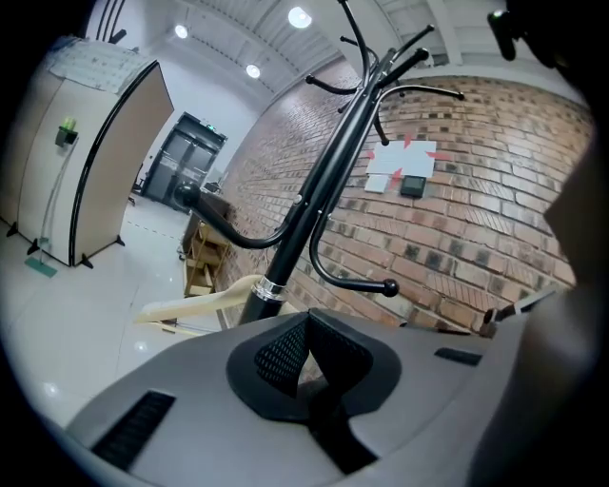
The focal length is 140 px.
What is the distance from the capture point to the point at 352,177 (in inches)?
25.37

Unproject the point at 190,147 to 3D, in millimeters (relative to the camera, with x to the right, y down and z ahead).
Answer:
(-3128, -2570, 2841)

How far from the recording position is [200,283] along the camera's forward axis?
4.271 feet

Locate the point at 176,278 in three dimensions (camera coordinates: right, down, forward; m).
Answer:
(-1.483, 0.410, 1.288)

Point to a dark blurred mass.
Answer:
(570, 286)

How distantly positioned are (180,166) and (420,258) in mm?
4939

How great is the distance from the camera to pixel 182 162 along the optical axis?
2.84m

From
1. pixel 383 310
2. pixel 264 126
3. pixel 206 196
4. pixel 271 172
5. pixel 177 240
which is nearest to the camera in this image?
pixel 383 310

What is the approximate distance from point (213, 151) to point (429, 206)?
4.82 meters

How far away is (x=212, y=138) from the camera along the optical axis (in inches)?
121.04

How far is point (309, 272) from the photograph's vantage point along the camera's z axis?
0.65 m

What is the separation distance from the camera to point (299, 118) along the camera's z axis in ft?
4.46

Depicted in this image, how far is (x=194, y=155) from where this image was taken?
297.8cm

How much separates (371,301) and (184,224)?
3.66 m

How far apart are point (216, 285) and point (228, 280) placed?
0.34 meters

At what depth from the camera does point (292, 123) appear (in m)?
1.42

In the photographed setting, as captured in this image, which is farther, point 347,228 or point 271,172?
point 271,172

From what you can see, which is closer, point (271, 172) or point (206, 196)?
point (271, 172)
